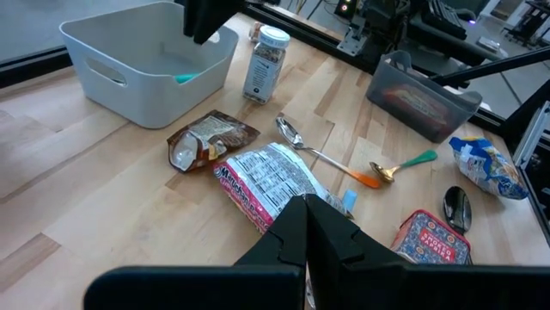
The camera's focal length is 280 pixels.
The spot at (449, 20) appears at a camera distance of 97.7 centimeters.
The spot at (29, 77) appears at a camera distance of 34.2 centimeters.
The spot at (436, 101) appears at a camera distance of 49.4 centimeters.
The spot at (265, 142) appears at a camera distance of 38.8 centimeters.
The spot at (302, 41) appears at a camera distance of 69.8 centimeters.
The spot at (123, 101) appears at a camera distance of 31.4 centimeters.
